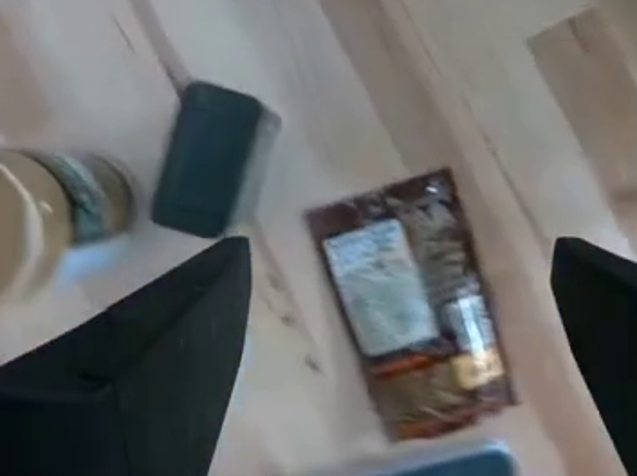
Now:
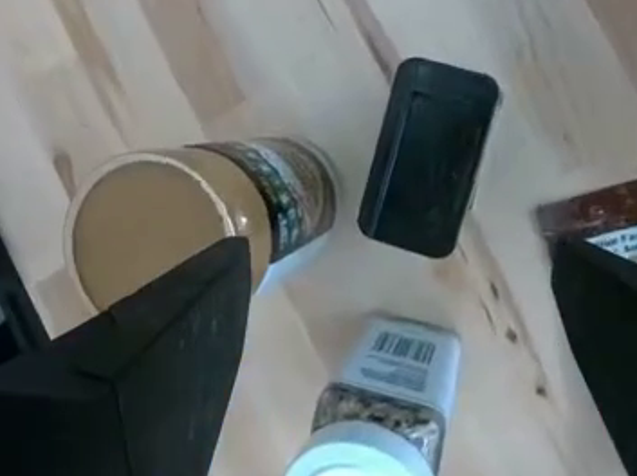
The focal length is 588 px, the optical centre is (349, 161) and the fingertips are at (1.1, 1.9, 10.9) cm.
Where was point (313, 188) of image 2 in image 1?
[111, 191]
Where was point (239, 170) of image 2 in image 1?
[45, 170]
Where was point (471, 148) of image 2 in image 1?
[243, 153]
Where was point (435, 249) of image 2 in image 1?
[213, 232]
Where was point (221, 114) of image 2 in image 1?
[22, 125]
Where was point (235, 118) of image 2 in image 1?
[37, 128]
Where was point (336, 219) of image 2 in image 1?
[136, 218]
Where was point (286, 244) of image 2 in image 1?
[85, 235]
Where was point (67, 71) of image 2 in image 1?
out of view
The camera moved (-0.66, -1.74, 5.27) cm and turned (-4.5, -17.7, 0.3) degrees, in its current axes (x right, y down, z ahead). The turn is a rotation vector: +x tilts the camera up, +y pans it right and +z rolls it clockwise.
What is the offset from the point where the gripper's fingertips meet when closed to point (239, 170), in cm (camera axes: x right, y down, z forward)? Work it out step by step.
Match in image 1: (45, 170)
Lens distortion: small
Without the rotation = (45, 170) rotated by (4.5, 17.7, -0.3) degrees = (249, 126)
Shift in y = 126 - 170 = -44 px
Pixels from centre = 126 - 161 = -35 px
Depth = (focal length * move down - pixels from centre * move ahead) / shift = (588 * (-1.74) - (-35) * 5.27) / (-44) = (-1023.12 - (-184.45)) / (-44) = -838.67 / (-44) = 19.1 cm
Right of the camera = (x - centre x) * depth / focal length = (239 - 349) * 19.1 / 588 = -3.6 cm
Down from the camera = (y - centre y) * depth / focal length = (170 - 161) * 19.1 / 588 = 0.3 cm
From the fingertips = (right, down, depth) - fingertips = (-3.6, 0.3, 19.1) - (1.1, 1.9, 10.9) = (-4.7, -1.6, 8.2) cm
Between the fingers? no
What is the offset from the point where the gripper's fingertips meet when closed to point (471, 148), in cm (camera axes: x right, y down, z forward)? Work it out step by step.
Match in image 1: (243, 153)
Lens distortion: small
Without the rotation = (243, 153) rotated by (4.5, 17.7, -0.3) degrees = (426, 107)
Shift in x = 426 - 471 = -45 px
Pixels from centre = 426 - 349 = 77 px
Depth = (focal length * move right - pixels from centre * move ahead) / shift = (588 * (-0.66) - 77 * 5.27) / (-45) = (-388.08 - 405.79) / (-45) = -793.87 / (-45) = 17.6 cm
Right of the camera = (x - centre x) * depth / focal length = (471 - 349) * 17.6 / 588 = 3.7 cm
Down from the camera = (y - centre y) * depth / focal length = (148 - 161) * 17.6 / 588 = -0.4 cm
From the fingertips = (right, down, depth) - fingertips = (3.7, -0.4, 17.6) - (1.1, 1.9, 10.9) = (2.6, -2.3, 6.7) cm
Between the fingers? no
